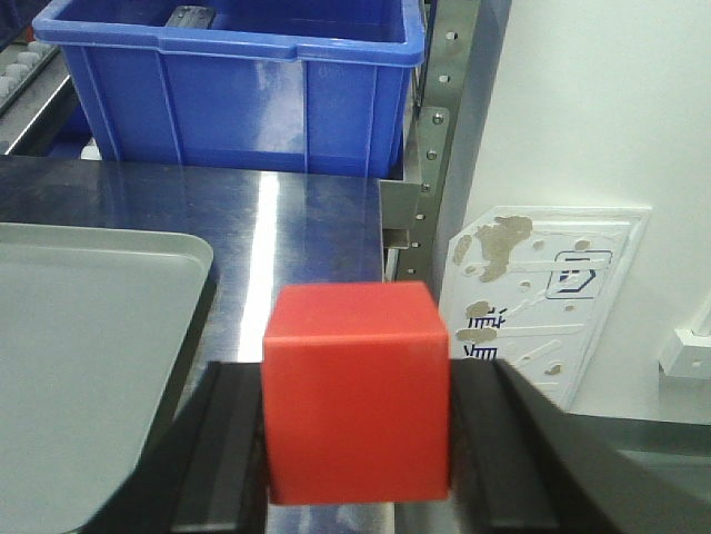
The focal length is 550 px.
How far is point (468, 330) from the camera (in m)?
0.970
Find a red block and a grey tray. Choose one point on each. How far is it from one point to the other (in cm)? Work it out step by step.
Red block: pixel (357, 367), depth ≈ 9.6 cm
Grey tray: pixel (97, 300), depth ≈ 39.6 cm
Gap across the image ≈ 18.6 cm
Depth gap = 39.6 - 9.6 = 30.0 cm
Distance = √(gap across the image² + depth gap²) = √(18.6² + 30.0²) = 35.3 cm
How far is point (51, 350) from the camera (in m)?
0.357
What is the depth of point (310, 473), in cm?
10.0
